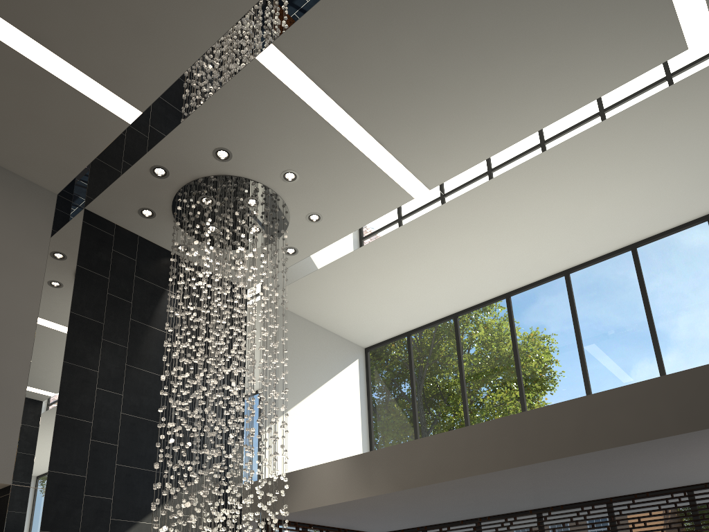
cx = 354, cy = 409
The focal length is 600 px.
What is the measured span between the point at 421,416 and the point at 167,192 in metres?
4.74

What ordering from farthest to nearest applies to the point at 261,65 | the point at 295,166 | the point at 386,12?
the point at 295,166, the point at 261,65, the point at 386,12

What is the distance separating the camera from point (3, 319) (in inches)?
220

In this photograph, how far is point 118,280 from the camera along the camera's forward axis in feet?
21.9

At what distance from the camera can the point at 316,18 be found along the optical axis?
15.1ft

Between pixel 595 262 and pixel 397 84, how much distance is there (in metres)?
3.98

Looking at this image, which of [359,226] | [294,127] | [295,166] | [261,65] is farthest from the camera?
[359,226]

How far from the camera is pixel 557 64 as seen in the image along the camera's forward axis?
5.09 metres

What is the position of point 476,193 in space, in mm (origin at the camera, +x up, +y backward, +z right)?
(2382, -6591, 1349)

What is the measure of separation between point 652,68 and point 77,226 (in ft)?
19.0

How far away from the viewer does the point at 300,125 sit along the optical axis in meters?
5.60

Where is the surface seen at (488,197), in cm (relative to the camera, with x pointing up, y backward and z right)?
(237, -665, 149)

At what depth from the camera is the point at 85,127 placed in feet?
18.1

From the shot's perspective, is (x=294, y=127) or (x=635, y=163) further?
(x=635, y=163)

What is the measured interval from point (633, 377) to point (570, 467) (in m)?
2.41

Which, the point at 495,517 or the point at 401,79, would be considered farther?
the point at 495,517

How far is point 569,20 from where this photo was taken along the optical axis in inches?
186

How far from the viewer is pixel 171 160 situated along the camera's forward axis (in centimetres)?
595

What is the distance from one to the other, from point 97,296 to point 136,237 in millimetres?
1021

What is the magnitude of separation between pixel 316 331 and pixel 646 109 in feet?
17.1

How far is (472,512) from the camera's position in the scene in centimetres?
763

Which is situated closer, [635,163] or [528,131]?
[528,131]

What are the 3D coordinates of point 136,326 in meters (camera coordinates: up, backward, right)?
(0.93, -6.71, -2.45)
